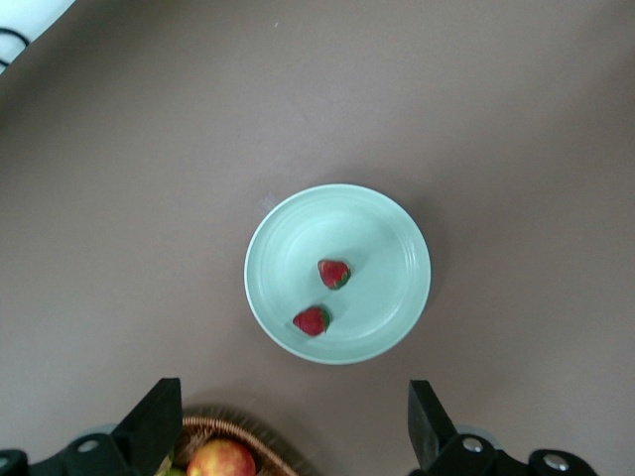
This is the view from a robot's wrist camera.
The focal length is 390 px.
(1) is the spot at pixel <463, 251> further away than 20 centimeters from cam
A. No
B. Yes
Solution: B.
(2) So how far is the plate located at <387, 239> from the red apple located at <221, 460>?
A. 15 centimeters
B. 30 centimeters
Solution: B.
(3) What depth does the camera see the plate located at <387, 239> at?
A. 76 centimeters
B. 42 centimeters
Solution: B.
(4) Let me know the depth of the red apple located at <221, 460>.
A. 86 centimeters
B. 42 centimeters
C. 20 centimeters
D. 176 centimeters
Solution: B.
(5) Does the camera see the spot at pixel <38, 408> at a greater distance than the spot at pixel <259, 51>?
A. No
B. Yes
Solution: B.
